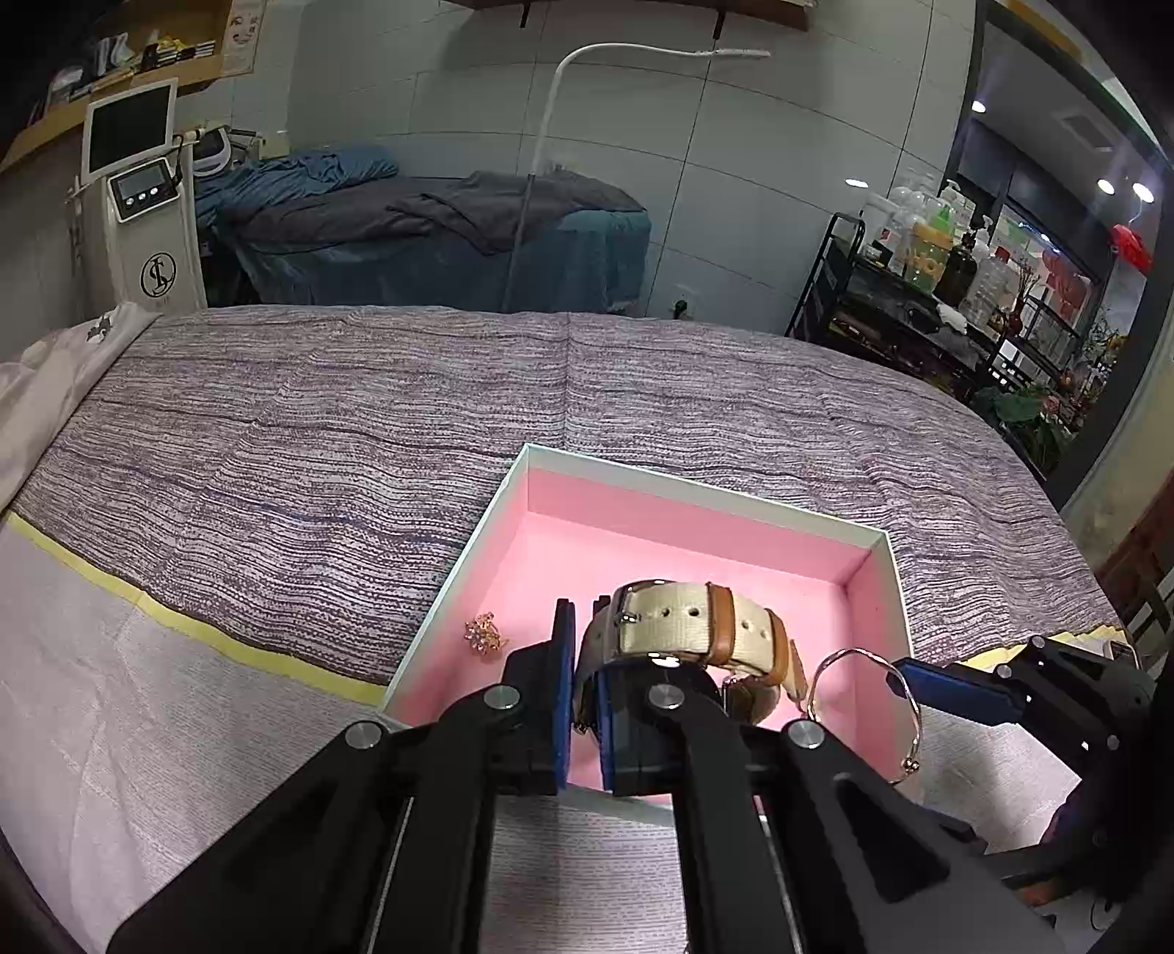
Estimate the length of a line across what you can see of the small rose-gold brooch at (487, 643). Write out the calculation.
Actual size ≈ 2.1 cm
Edge pixels: (474, 618), (495, 658)
Size in pixels = √((495 - 474)² + (658 - 618)²) = 45 px
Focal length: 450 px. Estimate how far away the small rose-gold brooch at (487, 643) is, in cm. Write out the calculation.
Depth = focal length · actual size / size in pixels = 450 · 2.1 / 45 = 21.0 cm
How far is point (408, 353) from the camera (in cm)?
36.6
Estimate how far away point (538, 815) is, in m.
0.144
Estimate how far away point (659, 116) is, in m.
0.997
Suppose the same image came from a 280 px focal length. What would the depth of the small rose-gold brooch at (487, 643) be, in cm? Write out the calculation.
Depth = focal length · actual size / size in pixels = 280 · 2.1 / 45 = 13.1 cm
